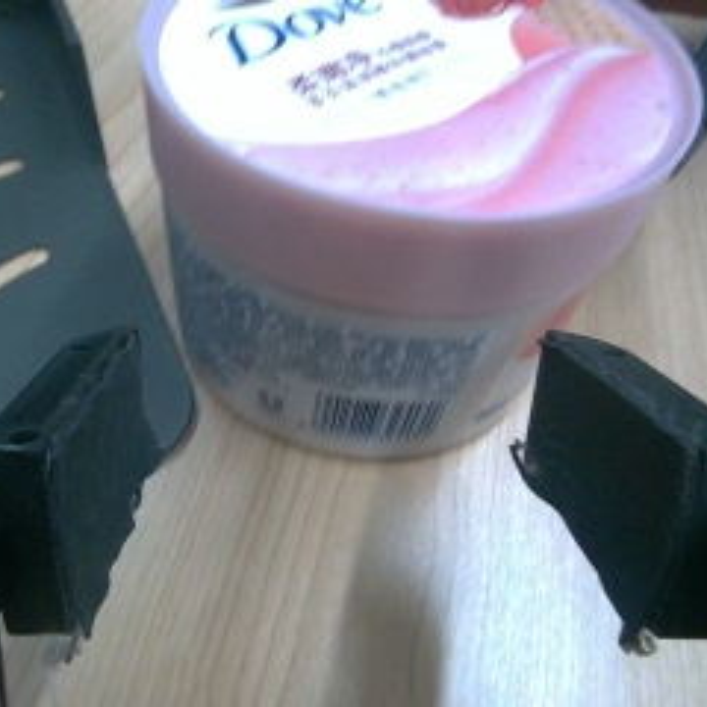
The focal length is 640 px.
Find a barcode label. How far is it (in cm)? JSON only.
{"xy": [360, 419], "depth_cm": 12.4}
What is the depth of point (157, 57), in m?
0.10
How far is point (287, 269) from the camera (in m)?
0.10
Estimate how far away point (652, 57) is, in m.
0.11
